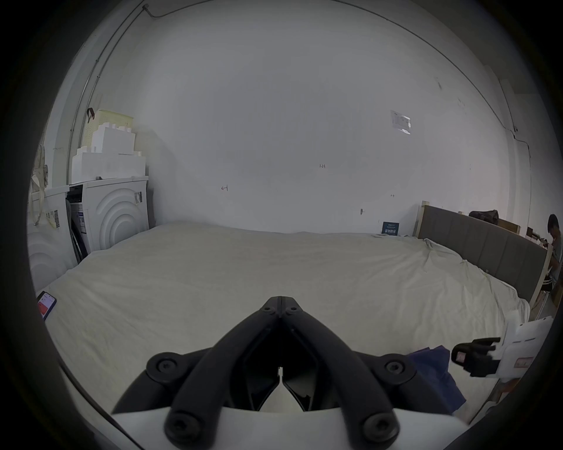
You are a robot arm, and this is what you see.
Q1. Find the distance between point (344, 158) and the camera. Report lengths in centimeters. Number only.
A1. 103.1

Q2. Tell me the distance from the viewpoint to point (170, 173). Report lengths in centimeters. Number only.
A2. 101.4

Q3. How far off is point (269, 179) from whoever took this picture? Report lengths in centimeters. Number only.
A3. 105.5

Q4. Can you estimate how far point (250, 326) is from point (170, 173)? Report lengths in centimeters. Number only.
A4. 131.4

